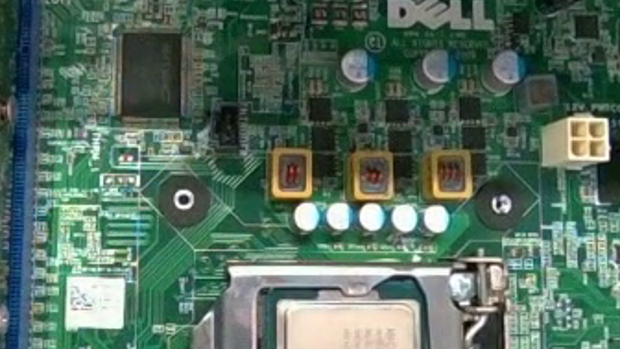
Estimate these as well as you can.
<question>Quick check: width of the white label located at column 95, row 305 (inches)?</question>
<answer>0.5 inches or so.</answer>
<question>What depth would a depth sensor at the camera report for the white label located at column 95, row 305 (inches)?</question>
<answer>I'd say 6.5 inches.</answer>
